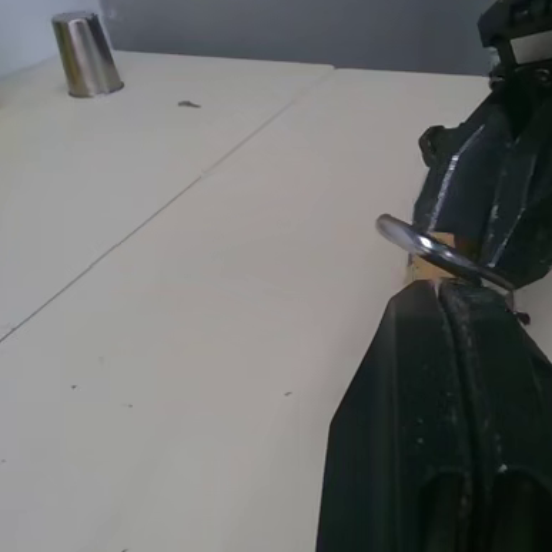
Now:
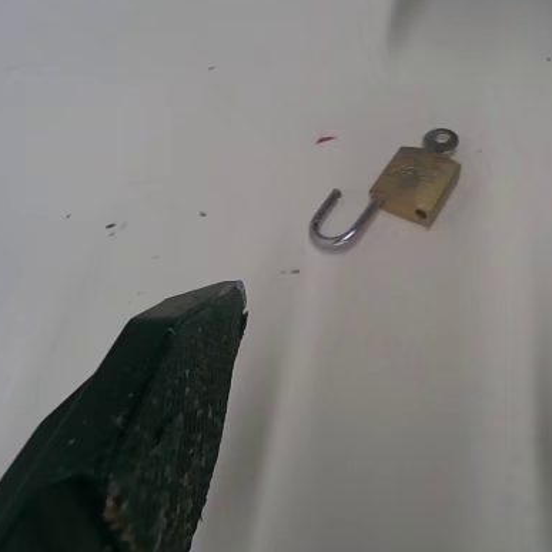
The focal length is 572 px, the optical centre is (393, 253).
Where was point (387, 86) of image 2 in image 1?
hidden
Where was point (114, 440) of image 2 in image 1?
on the gripper
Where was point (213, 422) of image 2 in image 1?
on the gripper
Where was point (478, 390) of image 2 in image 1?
out of view
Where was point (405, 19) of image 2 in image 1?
hidden
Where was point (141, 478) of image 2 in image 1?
on the gripper
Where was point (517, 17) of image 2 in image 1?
out of view
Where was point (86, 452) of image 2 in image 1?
on the gripper
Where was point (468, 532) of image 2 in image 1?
out of view
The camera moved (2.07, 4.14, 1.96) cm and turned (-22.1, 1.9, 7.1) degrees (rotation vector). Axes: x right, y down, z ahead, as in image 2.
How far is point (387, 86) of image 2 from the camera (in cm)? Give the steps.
Match in image 1: hidden, so can't triangulate
Estimated depth ≈ 22.1 cm
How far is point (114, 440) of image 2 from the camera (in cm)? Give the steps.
Match in image 1: it moves with the camera, so can't triangulate
Estimated depth ≈ 6.0 cm
